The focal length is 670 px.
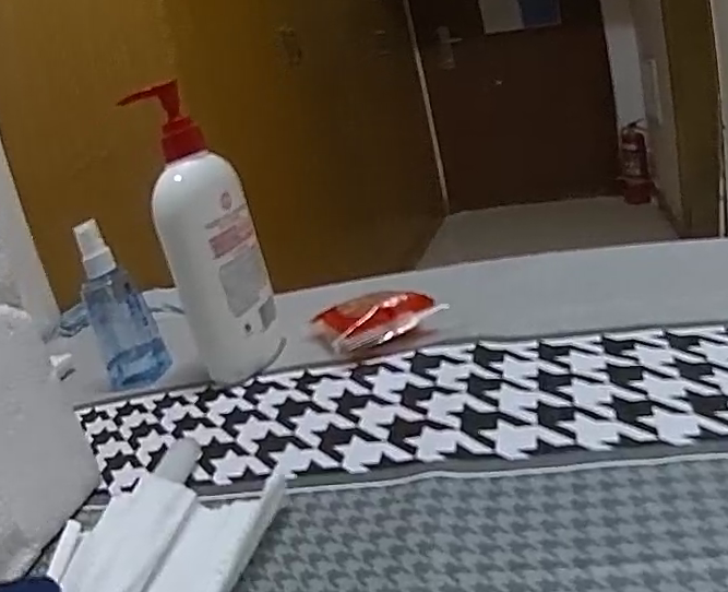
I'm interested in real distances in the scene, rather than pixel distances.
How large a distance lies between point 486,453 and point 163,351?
0.305 m

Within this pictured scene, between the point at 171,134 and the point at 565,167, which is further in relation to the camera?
the point at 565,167

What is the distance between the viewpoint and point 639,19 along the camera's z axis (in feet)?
10.096

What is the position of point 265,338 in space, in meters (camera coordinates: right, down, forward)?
(-0.064, 0.026, 0.438)

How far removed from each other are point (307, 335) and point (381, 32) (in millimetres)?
2937

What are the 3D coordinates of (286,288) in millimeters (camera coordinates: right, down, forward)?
(-212, -24, 1843)

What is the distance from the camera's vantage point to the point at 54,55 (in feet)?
4.854

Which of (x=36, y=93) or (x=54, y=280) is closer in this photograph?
(x=36, y=93)

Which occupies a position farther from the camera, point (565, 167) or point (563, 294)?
point (565, 167)

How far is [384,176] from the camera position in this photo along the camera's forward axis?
2.871m

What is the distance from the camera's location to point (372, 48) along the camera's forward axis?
9.589ft

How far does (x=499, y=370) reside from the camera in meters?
0.350

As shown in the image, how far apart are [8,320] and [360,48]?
8.785 ft

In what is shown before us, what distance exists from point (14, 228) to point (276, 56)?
88.0 centimetres

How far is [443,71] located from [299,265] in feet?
7.370

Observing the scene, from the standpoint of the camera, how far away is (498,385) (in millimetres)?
335

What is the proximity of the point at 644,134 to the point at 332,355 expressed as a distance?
11.446 ft

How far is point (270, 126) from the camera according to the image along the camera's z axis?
6.102 ft

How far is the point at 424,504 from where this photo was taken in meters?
0.257

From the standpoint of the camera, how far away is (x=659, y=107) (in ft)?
9.411

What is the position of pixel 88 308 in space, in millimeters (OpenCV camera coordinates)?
(-204, -1, 470)

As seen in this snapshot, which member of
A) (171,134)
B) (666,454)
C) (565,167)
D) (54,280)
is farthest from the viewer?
(565,167)

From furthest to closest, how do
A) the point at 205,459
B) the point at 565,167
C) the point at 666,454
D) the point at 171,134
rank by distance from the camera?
the point at 565,167 > the point at 171,134 > the point at 205,459 > the point at 666,454
